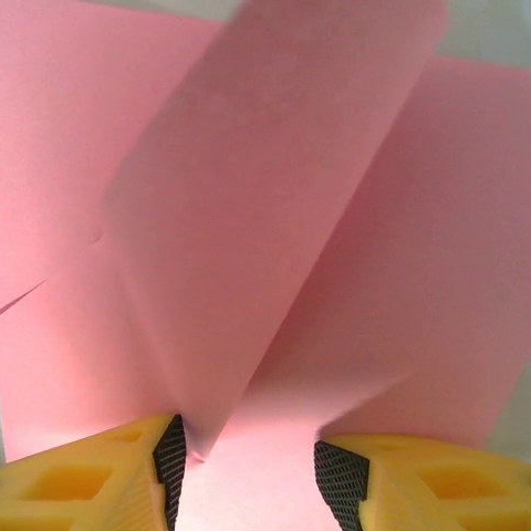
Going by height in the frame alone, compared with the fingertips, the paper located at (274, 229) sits higher.
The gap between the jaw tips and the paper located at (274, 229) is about 0.050 metres.
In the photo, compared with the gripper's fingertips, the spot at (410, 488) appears lower.
